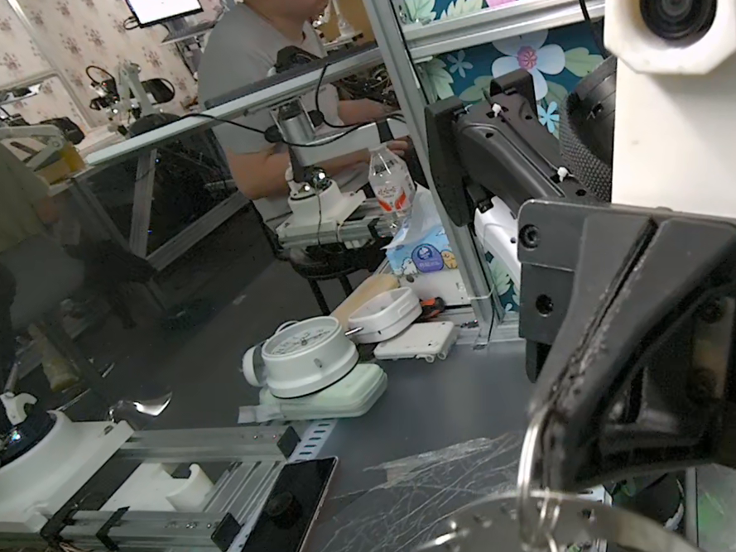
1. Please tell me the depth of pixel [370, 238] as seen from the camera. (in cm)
I'd say 128.6 cm.
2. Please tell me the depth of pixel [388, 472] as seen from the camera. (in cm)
I'd say 66.4 cm.
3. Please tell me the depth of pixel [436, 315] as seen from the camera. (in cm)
I'd say 89.7 cm.
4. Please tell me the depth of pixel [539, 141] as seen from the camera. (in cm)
I'd say 37.5 cm.
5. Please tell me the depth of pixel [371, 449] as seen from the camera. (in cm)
I'd say 70.7 cm.
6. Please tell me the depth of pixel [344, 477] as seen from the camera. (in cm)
I'd say 69.0 cm.
